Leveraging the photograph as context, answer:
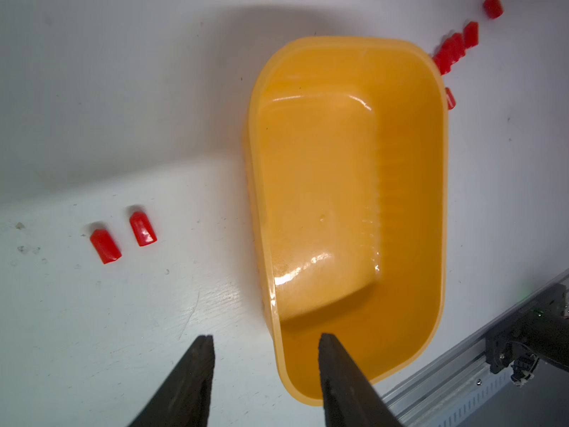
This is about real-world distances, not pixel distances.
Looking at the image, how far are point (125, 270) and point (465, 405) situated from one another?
0.521m

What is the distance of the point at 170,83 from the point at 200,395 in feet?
0.601

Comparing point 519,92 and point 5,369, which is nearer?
point 5,369

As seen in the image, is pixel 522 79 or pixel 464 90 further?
pixel 522 79

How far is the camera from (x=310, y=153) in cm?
22.3

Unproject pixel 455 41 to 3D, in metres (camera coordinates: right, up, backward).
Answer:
(0.186, 0.177, -0.273)

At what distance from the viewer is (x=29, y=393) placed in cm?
16.2

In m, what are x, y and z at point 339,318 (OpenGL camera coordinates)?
(0.056, -0.102, -0.256)

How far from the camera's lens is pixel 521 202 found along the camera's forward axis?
15.07 inches

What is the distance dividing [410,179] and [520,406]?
0.537 metres

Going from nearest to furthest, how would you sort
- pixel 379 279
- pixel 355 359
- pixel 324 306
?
pixel 355 359 → pixel 324 306 → pixel 379 279

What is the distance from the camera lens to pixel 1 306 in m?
0.149

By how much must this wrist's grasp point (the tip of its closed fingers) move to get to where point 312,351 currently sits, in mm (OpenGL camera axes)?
(31, -69, -127)

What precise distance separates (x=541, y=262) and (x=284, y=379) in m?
0.506

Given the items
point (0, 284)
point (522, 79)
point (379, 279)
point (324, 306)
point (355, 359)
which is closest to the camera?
point (0, 284)

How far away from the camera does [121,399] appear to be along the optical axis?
0.189 metres

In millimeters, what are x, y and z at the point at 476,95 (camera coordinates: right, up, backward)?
(233, 135, -308)

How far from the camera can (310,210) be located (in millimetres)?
232

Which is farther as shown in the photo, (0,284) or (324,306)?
(324,306)

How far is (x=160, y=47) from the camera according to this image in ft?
0.543

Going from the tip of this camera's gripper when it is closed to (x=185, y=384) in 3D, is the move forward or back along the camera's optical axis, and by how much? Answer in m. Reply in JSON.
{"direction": "back", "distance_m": 0.029}

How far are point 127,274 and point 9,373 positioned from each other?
97 mm

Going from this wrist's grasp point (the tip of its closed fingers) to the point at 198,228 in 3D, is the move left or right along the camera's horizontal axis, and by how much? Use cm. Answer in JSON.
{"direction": "left", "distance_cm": 6.5}

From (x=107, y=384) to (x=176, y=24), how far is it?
265 millimetres

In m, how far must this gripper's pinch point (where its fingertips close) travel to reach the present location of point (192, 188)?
0.133

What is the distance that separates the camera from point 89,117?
0.506 feet

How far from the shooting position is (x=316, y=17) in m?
0.210
